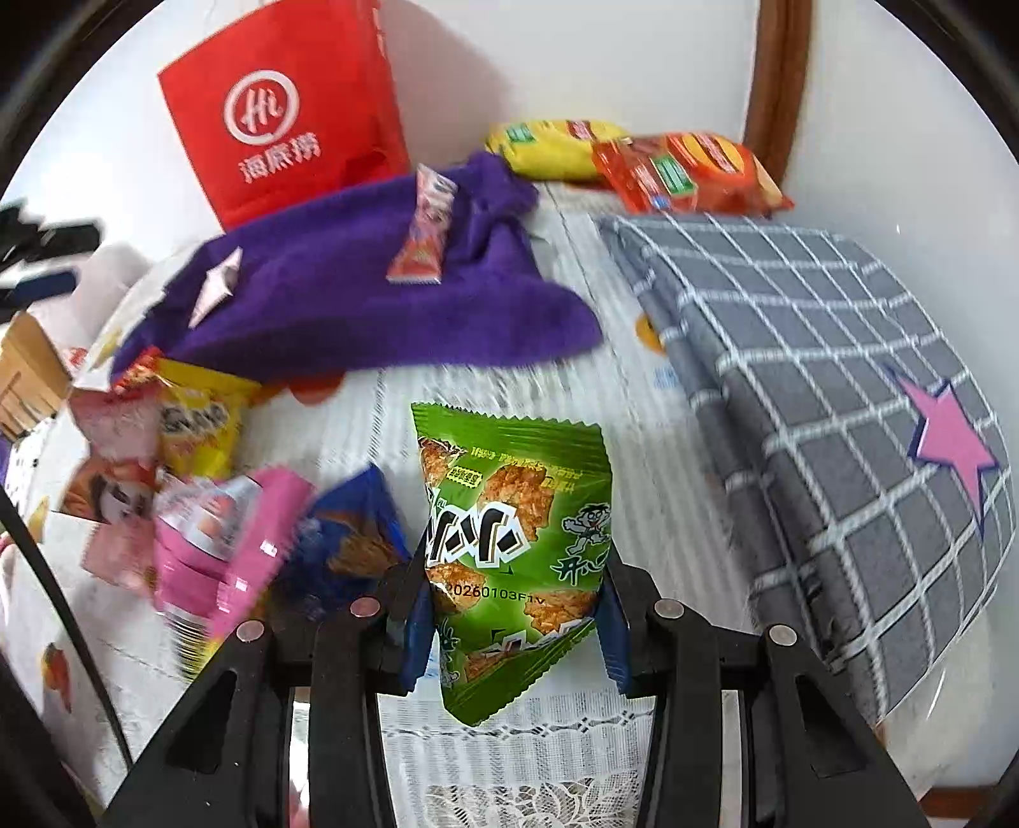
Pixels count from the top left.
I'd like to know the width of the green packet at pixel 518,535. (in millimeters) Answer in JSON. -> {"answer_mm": 43}
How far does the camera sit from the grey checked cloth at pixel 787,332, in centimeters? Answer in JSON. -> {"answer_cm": 16.7}
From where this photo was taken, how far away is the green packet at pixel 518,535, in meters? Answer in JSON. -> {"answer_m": 0.083}
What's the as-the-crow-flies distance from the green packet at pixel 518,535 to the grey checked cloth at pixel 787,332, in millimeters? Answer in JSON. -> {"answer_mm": 183}
